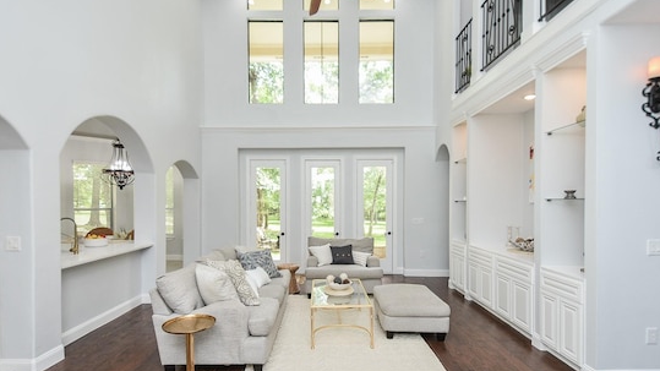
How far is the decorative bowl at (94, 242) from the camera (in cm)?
502.3
